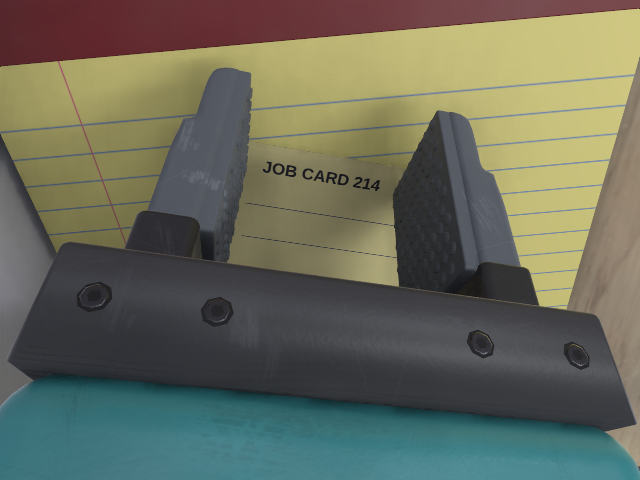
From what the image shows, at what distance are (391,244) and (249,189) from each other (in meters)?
0.059

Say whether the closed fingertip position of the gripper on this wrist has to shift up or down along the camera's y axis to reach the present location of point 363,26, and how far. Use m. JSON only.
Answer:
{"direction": "up", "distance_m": 0.034}

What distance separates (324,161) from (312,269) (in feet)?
0.151

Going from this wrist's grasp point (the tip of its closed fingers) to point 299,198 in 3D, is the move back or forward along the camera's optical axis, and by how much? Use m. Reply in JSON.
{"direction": "forward", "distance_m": 0.025}

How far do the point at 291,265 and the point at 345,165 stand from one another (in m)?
0.047

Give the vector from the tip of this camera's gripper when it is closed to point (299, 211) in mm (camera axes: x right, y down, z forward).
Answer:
(-11, 20, 27)

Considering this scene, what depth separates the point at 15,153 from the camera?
0.140 metres

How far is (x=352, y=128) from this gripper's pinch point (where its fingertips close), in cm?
1.7

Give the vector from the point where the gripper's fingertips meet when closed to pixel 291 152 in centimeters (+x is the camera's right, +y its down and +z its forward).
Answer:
(-1.4, 0.0, 1.6)

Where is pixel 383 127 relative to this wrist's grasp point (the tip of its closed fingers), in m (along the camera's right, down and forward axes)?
(0.018, -0.008, 0.013)

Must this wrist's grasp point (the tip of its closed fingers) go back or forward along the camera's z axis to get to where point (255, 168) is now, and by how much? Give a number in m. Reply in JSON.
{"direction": "forward", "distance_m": 0.018}

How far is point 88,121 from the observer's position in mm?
136

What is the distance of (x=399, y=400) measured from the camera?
0.061m

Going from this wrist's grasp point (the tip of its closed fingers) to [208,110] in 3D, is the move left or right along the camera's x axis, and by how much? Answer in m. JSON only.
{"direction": "left", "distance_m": 0.030}

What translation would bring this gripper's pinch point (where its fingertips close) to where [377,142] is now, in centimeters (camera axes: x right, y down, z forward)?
(1.6, -0.4, 1.6)

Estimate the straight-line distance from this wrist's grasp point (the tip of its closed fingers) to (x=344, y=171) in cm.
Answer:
2.2

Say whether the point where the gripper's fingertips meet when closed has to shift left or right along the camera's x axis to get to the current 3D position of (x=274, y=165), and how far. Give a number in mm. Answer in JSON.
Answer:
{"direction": "left", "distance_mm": 20}

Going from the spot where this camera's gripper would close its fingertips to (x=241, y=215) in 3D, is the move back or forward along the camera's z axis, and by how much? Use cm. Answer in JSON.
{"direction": "forward", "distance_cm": 2.7}

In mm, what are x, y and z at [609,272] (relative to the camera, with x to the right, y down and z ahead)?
(131, 15, 187)

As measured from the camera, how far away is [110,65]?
12.8 centimetres
